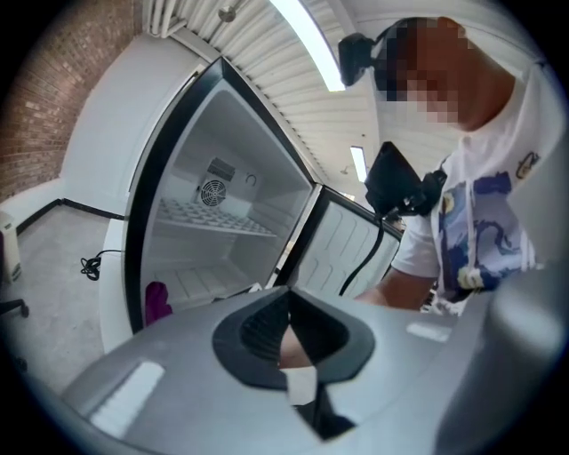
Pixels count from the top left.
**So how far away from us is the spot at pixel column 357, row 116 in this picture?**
145.9 centimetres

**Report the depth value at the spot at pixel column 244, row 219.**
43.8 centimetres

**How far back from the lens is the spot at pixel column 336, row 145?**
239.4 centimetres

